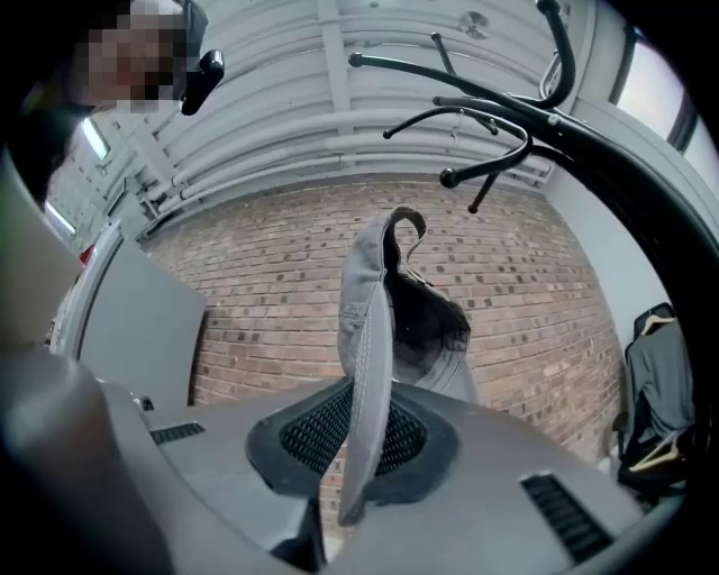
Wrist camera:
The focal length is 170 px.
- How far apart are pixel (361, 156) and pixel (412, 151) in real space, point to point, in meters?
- Approx. 0.386 meters.
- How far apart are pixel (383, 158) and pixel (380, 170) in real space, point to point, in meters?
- Approx. 0.129 meters.
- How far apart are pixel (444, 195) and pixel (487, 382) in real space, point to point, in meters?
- Approx. 1.108 meters.
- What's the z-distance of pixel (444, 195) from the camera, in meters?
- Approx. 1.001 meters.
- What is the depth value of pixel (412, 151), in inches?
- Approx. 39.9 inches.
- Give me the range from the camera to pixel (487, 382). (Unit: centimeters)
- Approx. 50.1 centimeters.
